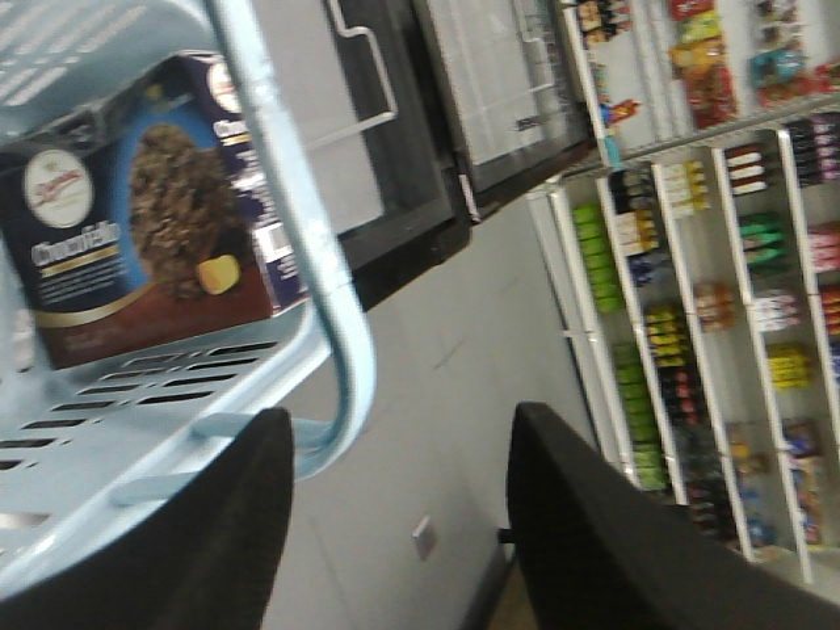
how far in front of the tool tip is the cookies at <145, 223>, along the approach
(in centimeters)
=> 19.8
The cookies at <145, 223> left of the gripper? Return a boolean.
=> true
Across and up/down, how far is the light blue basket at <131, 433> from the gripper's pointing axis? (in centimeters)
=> 10.5 to the left, then 7.5 down
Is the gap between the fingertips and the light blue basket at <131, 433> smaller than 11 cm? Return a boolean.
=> false
